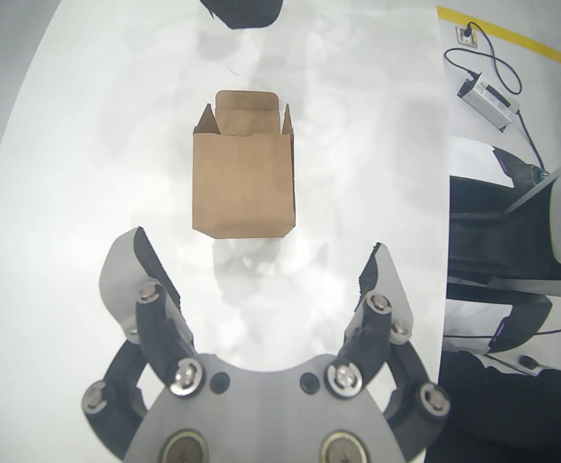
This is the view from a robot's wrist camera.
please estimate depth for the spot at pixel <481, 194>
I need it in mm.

494 millimeters.

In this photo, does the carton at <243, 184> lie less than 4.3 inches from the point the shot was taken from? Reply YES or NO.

NO.

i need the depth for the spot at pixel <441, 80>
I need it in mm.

284 millimeters.

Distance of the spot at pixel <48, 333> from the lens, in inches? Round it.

9 inches.

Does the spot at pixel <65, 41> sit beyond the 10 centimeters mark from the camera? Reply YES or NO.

YES.

